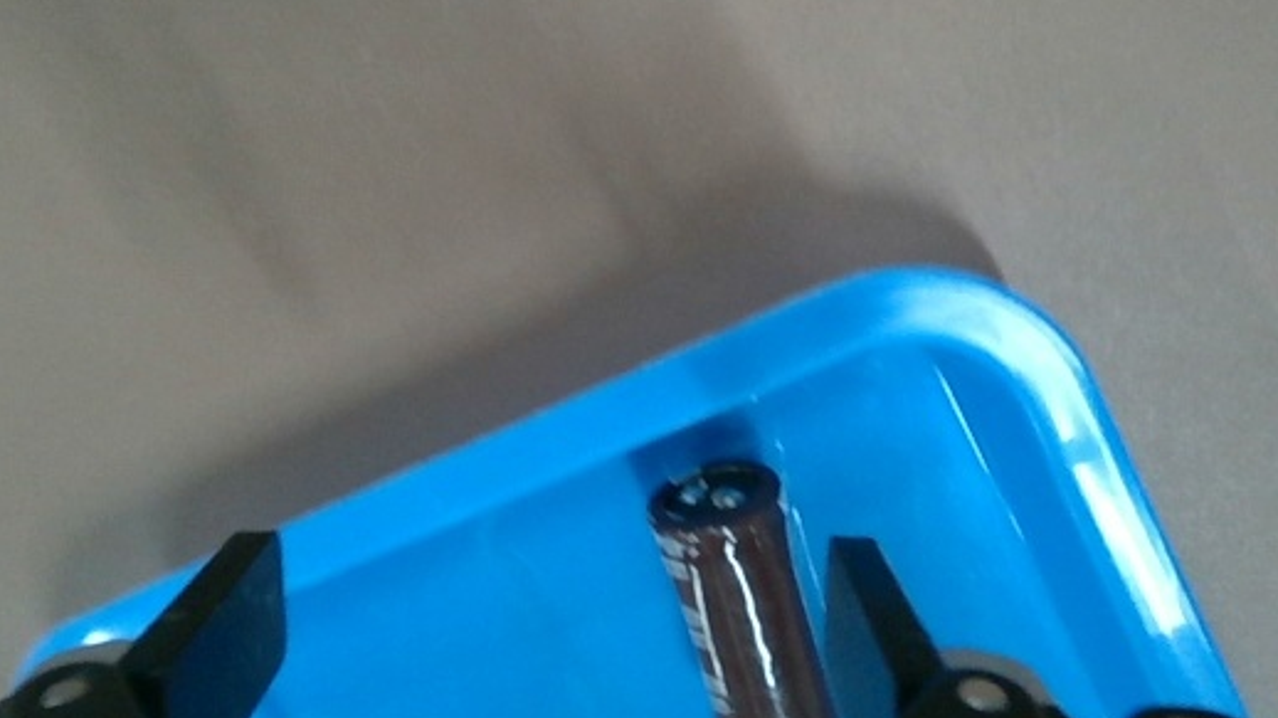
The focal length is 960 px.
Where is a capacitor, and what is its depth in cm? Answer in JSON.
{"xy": [743, 627], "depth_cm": 19.9}
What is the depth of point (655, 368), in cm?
18.3
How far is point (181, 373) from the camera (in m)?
0.236
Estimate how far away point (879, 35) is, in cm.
19.6
